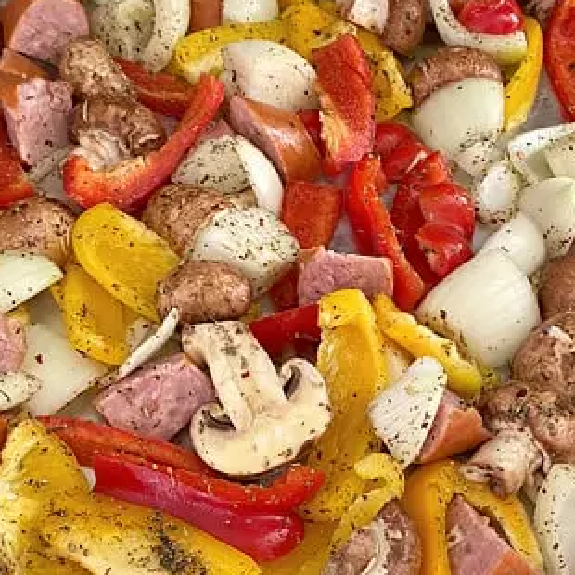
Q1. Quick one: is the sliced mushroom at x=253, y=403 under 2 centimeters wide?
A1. No.

